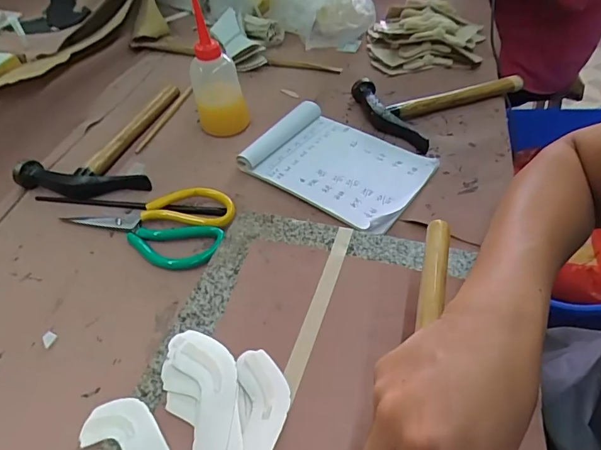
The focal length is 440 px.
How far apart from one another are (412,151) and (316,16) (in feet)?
1.161

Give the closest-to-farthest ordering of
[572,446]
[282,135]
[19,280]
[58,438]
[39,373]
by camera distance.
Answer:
[572,446] < [58,438] < [39,373] < [19,280] < [282,135]

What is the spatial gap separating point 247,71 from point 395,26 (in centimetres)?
25.2

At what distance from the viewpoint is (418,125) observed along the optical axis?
58.1 cm

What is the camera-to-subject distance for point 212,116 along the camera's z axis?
0.610 meters

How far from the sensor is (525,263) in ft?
0.826

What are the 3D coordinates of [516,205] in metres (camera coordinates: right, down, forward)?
(0.158, -0.015, 0.310)

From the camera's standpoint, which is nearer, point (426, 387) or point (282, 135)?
point (426, 387)

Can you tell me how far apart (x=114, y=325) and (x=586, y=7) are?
105.7 centimetres

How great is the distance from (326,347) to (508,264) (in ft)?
0.522

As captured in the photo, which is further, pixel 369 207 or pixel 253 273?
pixel 369 207

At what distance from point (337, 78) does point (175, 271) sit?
41.0 centimetres

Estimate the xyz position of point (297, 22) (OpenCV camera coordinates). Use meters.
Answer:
(-0.003, -0.349, 0.757)

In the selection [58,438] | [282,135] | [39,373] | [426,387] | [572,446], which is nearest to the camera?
[426,387]

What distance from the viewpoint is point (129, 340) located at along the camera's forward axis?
0.404 m

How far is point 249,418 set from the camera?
31.6 cm

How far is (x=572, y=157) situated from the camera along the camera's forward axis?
0.316 meters

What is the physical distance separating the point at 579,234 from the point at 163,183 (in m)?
0.449

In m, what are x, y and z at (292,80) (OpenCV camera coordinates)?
(-0.011, -0.233, 0.710)

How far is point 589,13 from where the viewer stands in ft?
2.971

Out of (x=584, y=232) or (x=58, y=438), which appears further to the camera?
(x=58, y=438)

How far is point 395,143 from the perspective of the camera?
21.85 inches

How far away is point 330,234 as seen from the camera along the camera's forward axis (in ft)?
1.431
